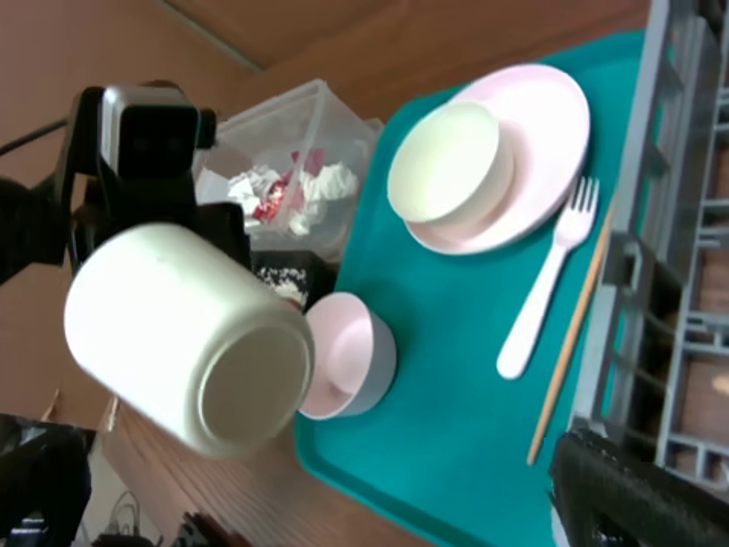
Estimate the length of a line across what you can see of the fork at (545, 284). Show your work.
Real size ≈ 16.3 cm
Edge pixels: (502, 376), (595, 180)
Size in the image = √((595 − 502)² + (376 − 180)²) = 217 px
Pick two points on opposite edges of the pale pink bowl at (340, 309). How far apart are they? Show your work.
Real size ≈ 11.1 cm
Edge pixels: (346, 416), (353, 294)
Size in the image = √((353 − 346)² + (416 − 294)²) = 122 px
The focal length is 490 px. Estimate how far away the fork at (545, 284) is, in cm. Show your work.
Depth = focal length × real size ÷ size in the image = 490 × 16.3 ÷ 217 = 36.8 cm
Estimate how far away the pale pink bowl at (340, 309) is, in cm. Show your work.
Depth = focal length × real size ÷ size in the image = 490 × 11.1 ÷ 122 = 44.6 cm
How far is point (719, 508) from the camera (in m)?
0.062
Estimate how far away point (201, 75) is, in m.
1.008
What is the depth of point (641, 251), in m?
0.253
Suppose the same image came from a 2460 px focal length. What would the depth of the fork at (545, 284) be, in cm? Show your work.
Depth = focal length × real size ÷ size in the image = 2460 × 16.3 ÷ 217 = 184.8 cm
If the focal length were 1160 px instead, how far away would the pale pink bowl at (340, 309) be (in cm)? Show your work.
Depth = focal length × real size ÷ size in the image = 1160 × 11.1 ÷ 122 = 105.5 cm
